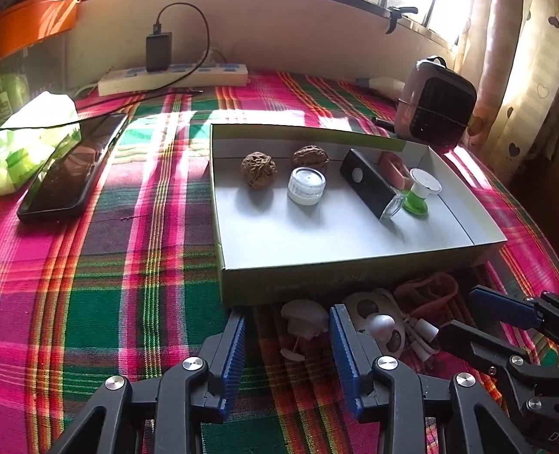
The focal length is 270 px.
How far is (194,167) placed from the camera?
0.220 m

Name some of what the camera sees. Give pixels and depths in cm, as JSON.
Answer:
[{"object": "power strip", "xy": [172, 78], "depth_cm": 35.3}, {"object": "small white jar", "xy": [306, 185], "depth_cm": 19.4}, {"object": "pink strap", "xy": [428, 292], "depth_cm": 15.4}, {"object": "shallow cardboard box", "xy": [246, 273], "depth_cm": 11.5}, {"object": "panda-shaped gadget", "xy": [369, 310], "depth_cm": 12.8}, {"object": "phone", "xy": [68, 171], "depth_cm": 19.2}]

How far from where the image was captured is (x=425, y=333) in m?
0.129

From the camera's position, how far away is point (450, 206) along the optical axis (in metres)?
0.245

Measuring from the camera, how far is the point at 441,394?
59 mm

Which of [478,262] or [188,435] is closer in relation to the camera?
[188,435]

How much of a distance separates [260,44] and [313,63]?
12.6 centimetres

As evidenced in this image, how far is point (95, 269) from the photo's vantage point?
0.137m

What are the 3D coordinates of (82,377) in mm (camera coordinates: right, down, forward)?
(-103, 75, 93)

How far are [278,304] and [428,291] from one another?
10.0cm

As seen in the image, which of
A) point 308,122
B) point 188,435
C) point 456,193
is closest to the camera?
point 188,435

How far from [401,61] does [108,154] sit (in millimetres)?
652

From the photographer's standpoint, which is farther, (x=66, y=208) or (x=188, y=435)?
(x=66, y=208)

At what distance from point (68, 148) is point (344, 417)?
34.5 centimetres

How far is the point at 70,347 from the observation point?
0.101 meters

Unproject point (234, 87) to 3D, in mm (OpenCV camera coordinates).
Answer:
(-74, -227, 386)

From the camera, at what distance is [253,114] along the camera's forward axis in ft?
1.019

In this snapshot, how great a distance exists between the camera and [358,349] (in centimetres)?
8.3
